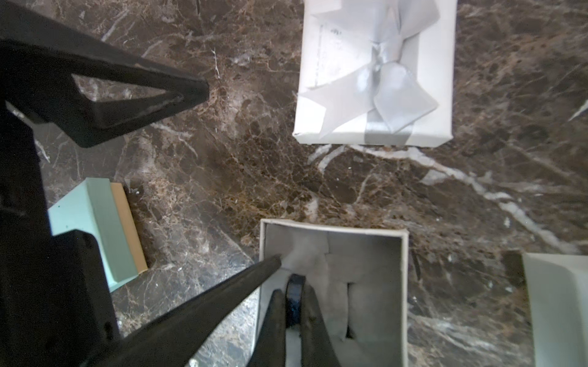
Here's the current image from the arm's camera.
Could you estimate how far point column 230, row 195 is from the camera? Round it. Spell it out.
Sixteen centimetres.
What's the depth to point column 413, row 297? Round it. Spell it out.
Twelve centimetres.
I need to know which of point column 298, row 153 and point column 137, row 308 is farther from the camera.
Point column 137, row 308.
